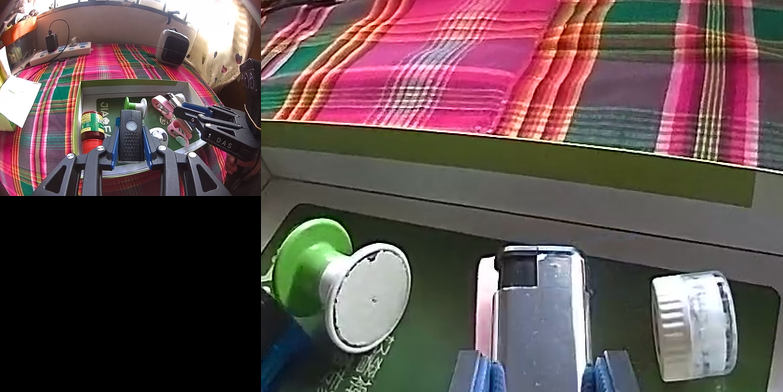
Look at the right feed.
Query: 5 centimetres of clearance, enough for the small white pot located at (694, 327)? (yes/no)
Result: Yes
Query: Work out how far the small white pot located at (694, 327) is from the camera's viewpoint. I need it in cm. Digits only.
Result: 13.0
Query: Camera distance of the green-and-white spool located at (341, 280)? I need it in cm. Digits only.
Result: 15.0
